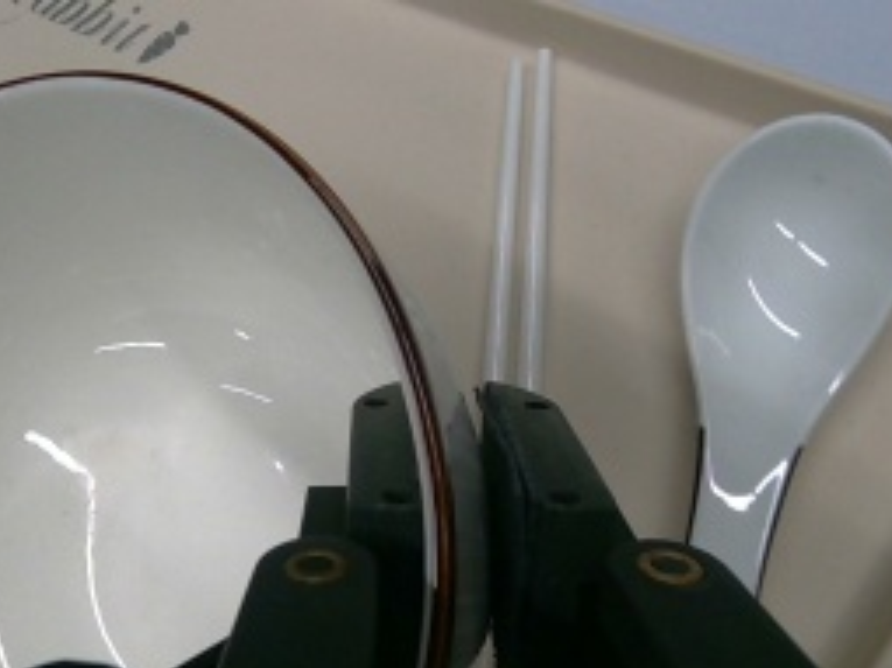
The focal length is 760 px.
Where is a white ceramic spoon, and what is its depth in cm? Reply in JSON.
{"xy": [792, 264], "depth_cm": 15.5}
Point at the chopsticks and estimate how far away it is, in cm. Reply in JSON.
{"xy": [536, 225], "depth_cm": 18.8}
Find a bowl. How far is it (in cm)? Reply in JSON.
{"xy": [26, 473], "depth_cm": 17.8}
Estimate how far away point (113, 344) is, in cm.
17.1
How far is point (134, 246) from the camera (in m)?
0.150
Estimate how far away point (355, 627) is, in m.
0.063
